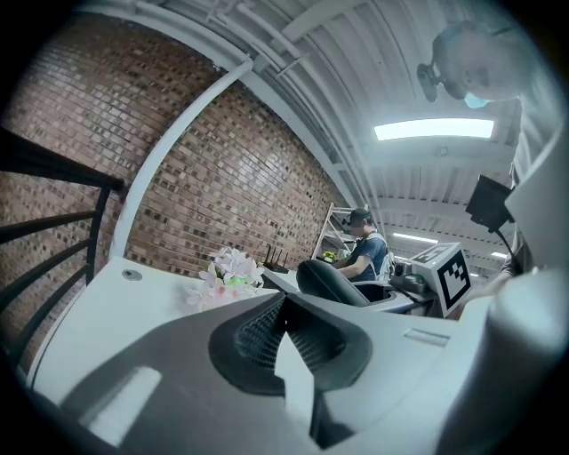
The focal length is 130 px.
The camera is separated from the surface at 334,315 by 6.5 cm.
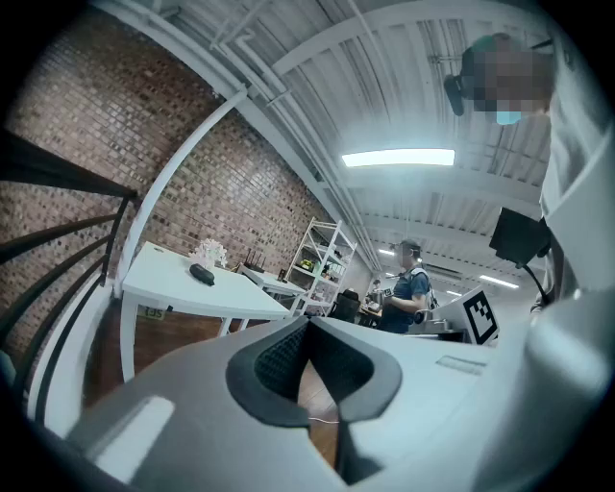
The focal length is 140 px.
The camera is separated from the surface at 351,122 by 151.6 cm.
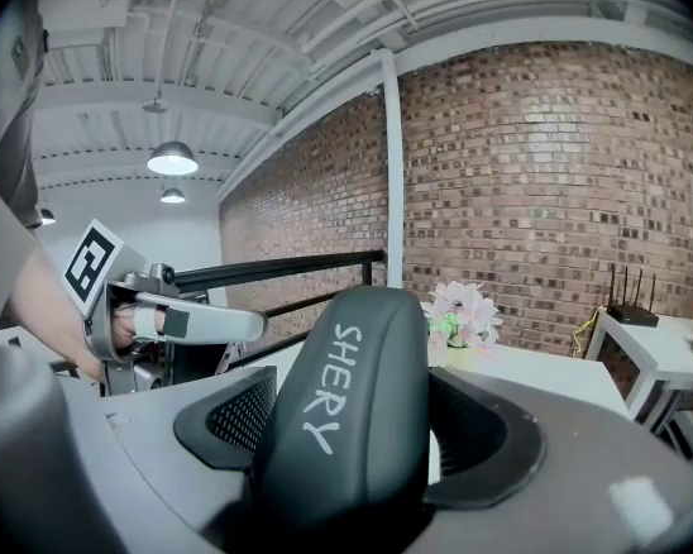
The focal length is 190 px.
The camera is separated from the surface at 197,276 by 55.5 cm.
